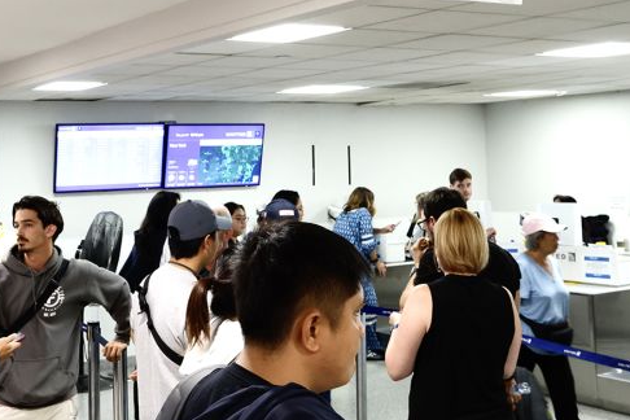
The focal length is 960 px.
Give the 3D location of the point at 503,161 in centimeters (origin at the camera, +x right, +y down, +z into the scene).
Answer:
(262, -71, 1399)

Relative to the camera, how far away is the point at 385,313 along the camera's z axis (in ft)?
17.1

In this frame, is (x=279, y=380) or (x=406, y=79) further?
(x=406, y=79)

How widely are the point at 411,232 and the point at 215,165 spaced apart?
4.10 metres

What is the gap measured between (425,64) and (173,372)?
5270mm

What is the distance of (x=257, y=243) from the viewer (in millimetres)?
1501

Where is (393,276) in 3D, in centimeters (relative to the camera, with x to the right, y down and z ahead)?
(78, 67, 1013)

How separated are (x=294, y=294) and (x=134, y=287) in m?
4.51

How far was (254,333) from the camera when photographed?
138 cm

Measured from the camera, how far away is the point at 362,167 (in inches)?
525

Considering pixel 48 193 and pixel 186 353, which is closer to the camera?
pixel 186 353

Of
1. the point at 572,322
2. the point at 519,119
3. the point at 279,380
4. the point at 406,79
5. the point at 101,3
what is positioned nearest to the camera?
the point at 279,380

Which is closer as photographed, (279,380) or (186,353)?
(279,380)

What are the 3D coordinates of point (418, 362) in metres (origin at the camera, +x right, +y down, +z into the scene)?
(0.32, 0.48, 3.16)

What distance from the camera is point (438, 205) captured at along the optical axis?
15.1 feet

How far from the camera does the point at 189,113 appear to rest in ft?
38.1

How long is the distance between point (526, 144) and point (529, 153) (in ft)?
0.43

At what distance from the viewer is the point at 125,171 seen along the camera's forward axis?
11.2 metres

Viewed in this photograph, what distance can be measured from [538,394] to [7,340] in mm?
2314

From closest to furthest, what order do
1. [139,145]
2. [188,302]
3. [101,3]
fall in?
1. [188,302]
2. [101,3]
3. [139,145]

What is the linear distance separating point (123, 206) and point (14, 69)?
153 inches

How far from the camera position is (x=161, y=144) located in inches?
448

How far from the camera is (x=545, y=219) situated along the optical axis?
17.9 ft
